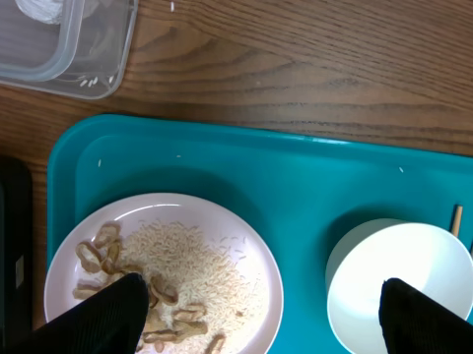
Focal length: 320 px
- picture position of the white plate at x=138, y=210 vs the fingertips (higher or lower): higher
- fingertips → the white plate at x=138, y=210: 187 mm
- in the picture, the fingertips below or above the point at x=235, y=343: above
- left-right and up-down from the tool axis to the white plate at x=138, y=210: 100 mm to the left / 63 mm down
